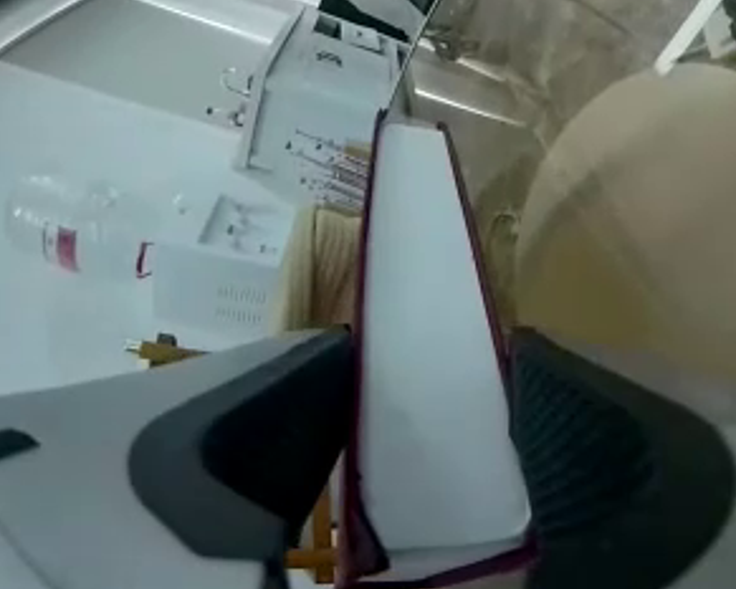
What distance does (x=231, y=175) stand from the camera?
175.7 cm

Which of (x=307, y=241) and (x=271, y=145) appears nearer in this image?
(x=307, y=241)

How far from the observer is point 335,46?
1.717 metres

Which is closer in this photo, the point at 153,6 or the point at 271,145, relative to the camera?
the point at 271,145

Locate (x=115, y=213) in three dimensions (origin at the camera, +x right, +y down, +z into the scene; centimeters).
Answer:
(-70.2, -17.7, 98.2)

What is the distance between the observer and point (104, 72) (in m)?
2.075

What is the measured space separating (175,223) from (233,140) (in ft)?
3.587

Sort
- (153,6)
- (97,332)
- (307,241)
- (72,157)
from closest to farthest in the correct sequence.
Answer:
(307,241)
(97,332)
(72,157)
(153,6)

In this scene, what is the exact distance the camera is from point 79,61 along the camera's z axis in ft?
6.670

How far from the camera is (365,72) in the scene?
1.673 metres

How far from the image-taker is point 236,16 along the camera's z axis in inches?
114.51

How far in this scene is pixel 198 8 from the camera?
277.4cm

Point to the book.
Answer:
[431, 347]

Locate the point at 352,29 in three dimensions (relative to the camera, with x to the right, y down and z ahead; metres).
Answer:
(-0.142, -1.573, 1.946)

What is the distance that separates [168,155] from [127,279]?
2.907ft

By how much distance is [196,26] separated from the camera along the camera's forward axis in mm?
2713

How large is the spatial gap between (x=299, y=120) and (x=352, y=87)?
29.0 centimetres

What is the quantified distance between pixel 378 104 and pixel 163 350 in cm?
140.7
